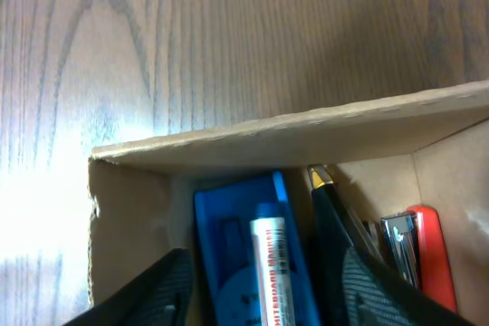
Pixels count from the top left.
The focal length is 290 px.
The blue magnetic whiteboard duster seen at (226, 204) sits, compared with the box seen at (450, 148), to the left in the photo.
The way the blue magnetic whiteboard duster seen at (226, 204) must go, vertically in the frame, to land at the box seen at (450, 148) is up.
